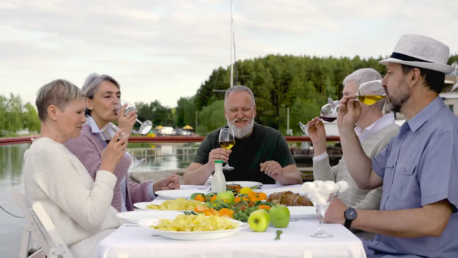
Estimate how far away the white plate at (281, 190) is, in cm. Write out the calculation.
Opposite edges: (262, 191), (303, 190)
Physical size ≈ 23.1 cm
Size in pixels = √((303 − 262)² + (191 − 190)²) = 41 px
Focal length ≈ 480 px
Depth = focal length × physical size / size in pixels = 480 × 23.1 / 41 = 270.4 cm
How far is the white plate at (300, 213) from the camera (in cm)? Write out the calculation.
Opposite edges: (289, 213), (316, 212)
Physical size ≈ 10.3 cm
Size in pixels = √((316 − 289)² + (213 − 212)²) = 27 px
Depth = focal length × physical size / size in pixels = 480 × 10.3 / 27 = 183.1 cm
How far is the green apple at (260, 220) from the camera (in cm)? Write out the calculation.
Opposite edges: (258, 209), (258, 232)
Physical size ≈ 7.5 cm
Size in pixels = 232 − 209 = 23 px
Depth = focal length × physical size / size in pixels = 480 × 7.5 / 23 = 156.5 cm
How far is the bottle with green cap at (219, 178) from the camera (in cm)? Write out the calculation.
Opposite edges: (218, 160), (218, 192)
Physical size ≈ 17.4 cm
Size in pixels = 192 − 160 = 32 px
Depth = focal length × physical size / size in pixels = 480 × 17.4 / 32 = 261.0 cm
